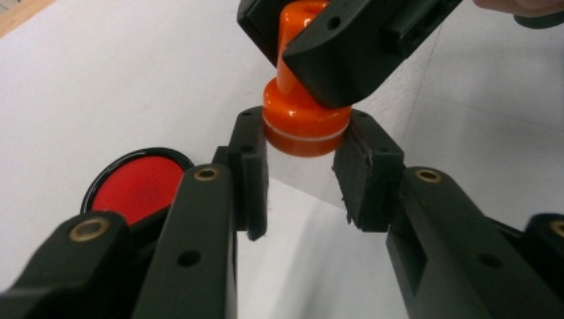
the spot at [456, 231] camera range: 6 centimetres
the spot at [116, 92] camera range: 23 centimetres
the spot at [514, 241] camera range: 7 centimetres
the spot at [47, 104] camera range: 23 centimetres
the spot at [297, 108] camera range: 9 centimetres
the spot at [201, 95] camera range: 22 centimetres
